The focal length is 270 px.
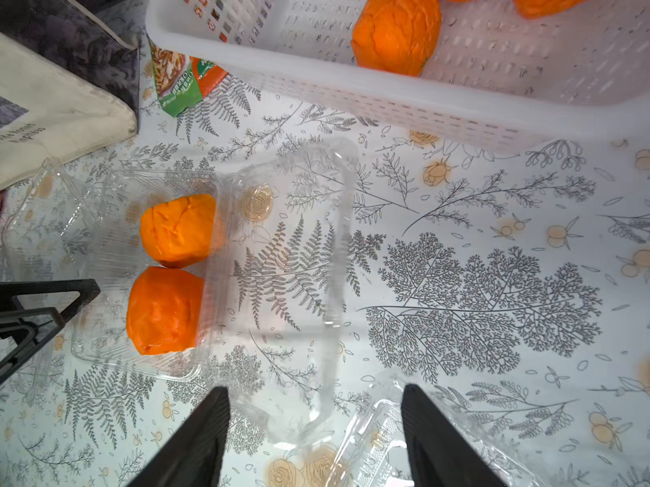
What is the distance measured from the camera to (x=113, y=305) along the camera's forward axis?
1.075 feet

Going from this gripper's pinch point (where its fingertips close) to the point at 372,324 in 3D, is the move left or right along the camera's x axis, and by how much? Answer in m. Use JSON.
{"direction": "right", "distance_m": 0.044}

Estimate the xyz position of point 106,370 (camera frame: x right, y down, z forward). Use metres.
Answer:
(-0.264, 0.144, 0.315)

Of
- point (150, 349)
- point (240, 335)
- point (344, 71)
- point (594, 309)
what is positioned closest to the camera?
point (344, 71)

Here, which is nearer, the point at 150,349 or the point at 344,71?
the point at 344,71

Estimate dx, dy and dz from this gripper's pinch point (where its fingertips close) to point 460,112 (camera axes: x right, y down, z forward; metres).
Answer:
(0.070, -0.111, 0.043)

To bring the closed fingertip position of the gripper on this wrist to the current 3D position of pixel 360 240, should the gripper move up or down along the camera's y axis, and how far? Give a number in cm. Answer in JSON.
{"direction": "up", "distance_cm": 5.4}

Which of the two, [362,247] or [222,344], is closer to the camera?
[362,247]

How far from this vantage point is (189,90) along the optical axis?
337 millimetres

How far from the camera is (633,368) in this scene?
179 mm

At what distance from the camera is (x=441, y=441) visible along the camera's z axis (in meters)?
0.071

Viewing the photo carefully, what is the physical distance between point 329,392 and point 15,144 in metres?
0.562

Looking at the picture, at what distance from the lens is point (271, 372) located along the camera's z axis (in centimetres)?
25.1

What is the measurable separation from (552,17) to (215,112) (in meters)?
0.327

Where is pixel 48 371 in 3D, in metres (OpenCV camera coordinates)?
(-0.373, 0.162, 0.347)

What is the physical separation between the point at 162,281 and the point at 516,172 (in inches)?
11.97

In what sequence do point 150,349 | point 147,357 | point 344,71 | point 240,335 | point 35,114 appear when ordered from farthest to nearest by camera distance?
1. point 35,114
2. point 147,357
3. point 240,335
4. point 150,349
5. point 344,71

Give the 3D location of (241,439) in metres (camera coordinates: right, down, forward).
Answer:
(-0.078, 0.171, 0.249)

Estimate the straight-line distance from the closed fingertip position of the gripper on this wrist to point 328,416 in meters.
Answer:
0.159

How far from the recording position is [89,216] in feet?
1.217

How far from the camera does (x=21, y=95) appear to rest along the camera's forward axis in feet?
0.997

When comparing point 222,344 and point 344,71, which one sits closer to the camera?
point 344,71

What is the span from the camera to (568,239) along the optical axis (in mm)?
200

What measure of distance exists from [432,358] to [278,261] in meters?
0.153

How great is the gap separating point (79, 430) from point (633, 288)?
54.3cm

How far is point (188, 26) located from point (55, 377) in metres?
0.431

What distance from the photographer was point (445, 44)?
0.245 m
